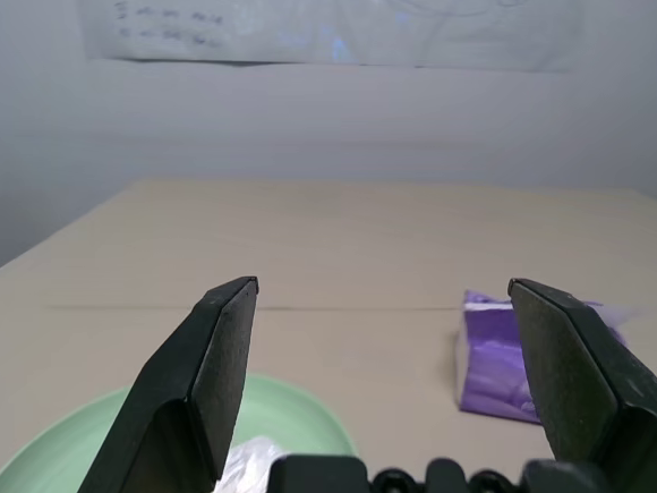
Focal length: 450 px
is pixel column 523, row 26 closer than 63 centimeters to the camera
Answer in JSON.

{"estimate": false}

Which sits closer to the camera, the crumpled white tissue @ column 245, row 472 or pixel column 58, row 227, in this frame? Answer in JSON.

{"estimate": "crumpled white tissue @ column 245, row 472"}

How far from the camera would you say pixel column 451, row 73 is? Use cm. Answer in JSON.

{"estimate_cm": 125.0}

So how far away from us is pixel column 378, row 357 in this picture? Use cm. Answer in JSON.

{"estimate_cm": 40.3}

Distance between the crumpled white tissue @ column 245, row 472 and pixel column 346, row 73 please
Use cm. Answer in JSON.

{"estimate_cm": 117.6}

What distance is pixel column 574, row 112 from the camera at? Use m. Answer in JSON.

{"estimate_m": 1.318}

